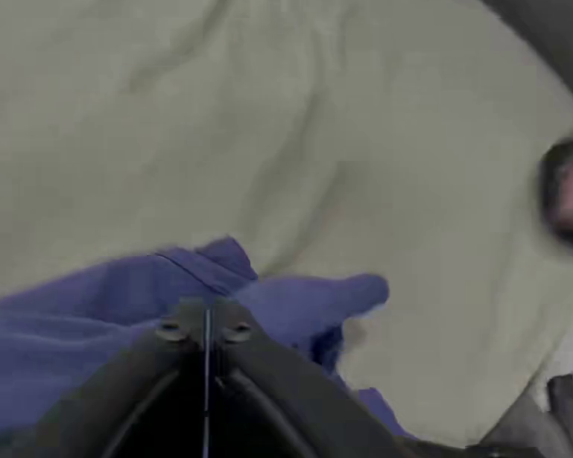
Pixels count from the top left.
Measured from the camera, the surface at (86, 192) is 22.8cm away.
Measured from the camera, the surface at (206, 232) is 25.0cm away.
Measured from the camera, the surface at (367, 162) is 34.0cm away.
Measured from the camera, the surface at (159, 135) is 26.9cm away.
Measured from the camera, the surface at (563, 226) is 40.6cm away.
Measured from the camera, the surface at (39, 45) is 25.9cm away.
